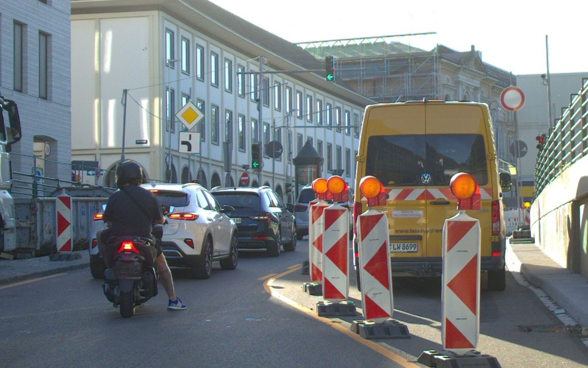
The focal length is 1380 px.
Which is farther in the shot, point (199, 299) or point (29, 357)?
point (199, 299)

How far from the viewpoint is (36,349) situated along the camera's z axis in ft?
40.2

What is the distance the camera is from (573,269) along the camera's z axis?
21.0 meters

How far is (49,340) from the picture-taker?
13.0 metres

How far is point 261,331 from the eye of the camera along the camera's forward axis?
13.8 meters

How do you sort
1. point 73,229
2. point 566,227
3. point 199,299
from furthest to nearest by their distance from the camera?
point 73,229 > point 566,227 > point 199,299

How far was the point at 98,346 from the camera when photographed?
12.5 m

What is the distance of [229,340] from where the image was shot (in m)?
13.1

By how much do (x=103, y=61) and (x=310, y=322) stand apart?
182 ft

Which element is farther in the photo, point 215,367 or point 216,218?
point 216,218

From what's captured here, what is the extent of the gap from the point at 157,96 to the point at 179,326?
178 ft

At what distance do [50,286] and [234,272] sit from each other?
4.28m

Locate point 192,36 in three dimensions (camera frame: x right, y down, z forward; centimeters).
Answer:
(-515, -747, 7078)

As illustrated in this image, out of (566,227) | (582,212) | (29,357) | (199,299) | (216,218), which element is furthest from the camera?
(566,227)

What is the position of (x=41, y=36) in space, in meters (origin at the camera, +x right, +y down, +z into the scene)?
(-9.43, -5.47, 51.99)

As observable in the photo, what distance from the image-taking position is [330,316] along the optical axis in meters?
15.3

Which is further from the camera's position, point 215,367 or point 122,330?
point 122,330

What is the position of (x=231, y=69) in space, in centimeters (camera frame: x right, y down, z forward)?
(-351, -640, 7799)

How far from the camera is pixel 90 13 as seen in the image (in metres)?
68.9

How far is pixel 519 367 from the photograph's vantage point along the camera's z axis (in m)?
11.1

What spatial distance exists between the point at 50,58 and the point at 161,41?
51.6ft

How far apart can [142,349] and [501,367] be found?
3378mm

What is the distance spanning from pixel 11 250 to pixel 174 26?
149 feet
